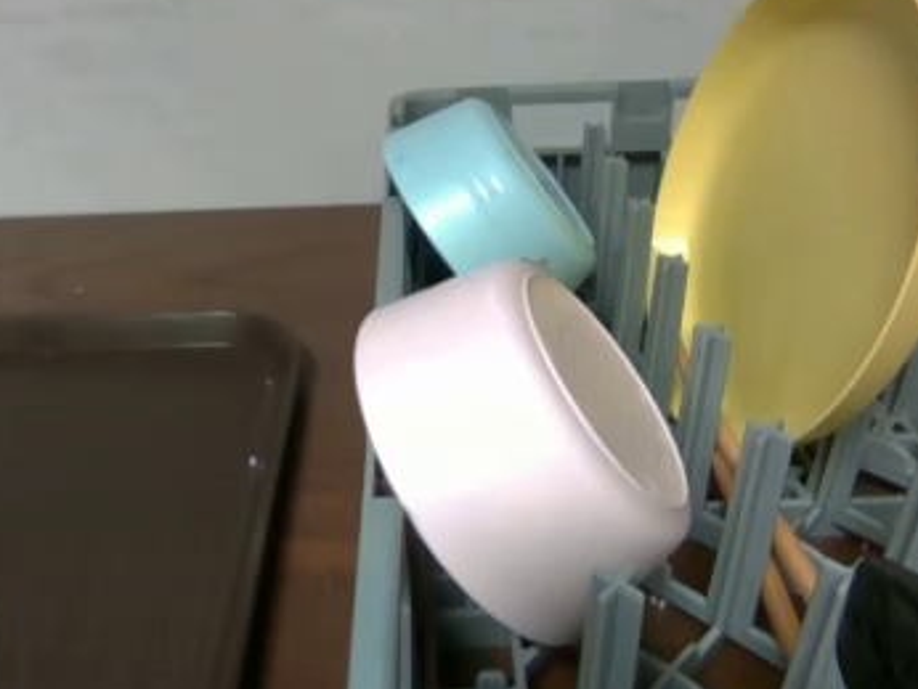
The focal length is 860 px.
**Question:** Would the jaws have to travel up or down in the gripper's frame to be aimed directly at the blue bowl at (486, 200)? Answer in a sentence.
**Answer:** It's down.

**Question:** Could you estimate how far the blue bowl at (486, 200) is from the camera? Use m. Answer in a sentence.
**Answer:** It's 0.364 m away.

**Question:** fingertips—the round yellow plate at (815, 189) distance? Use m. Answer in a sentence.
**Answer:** I estimate 0.296 m.

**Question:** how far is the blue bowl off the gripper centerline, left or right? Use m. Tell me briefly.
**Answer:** 0.036 m right, approximately.

